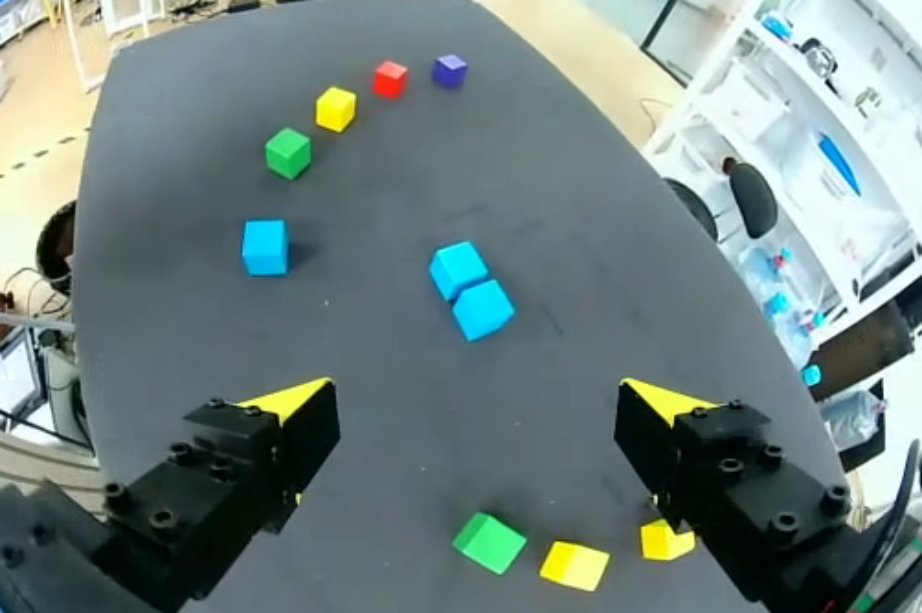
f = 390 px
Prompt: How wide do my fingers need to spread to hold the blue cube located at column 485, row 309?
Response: About 1.6 inches

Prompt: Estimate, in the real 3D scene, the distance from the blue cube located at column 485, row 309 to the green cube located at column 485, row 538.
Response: About 6.1 inches

